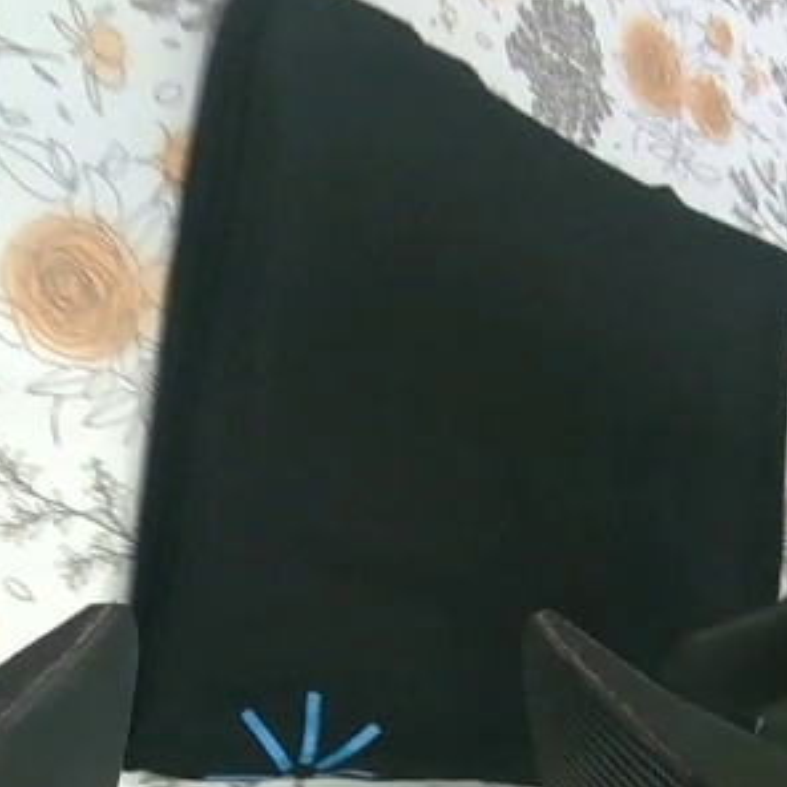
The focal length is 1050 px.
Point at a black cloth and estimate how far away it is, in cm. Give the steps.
Position in the image: (471, 392)
Endpoints: (437, 774), (504, 105)
Apparent size = sqrt((504 - 437)**2 + (774 - 105)**2) = 672 px
Actual size ~ 23.6 cm
Distance from the camera = focal length * actual size / apparent size = 1050 * 23.6 / 672 = 36.9 cm
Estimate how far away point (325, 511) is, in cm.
31.3
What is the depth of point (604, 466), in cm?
38.9
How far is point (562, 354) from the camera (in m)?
0.381
